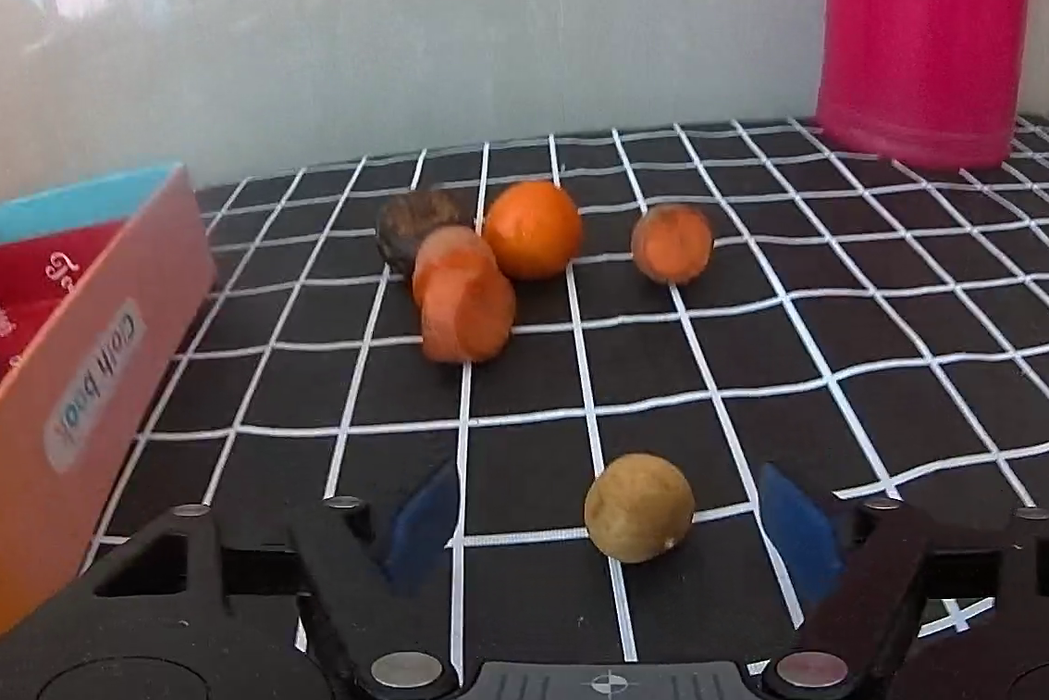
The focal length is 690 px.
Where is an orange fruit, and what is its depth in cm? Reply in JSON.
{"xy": [530, 226], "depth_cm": 26.0}
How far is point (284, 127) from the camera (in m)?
0.425
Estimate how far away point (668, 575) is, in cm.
15.9
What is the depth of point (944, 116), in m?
0.356
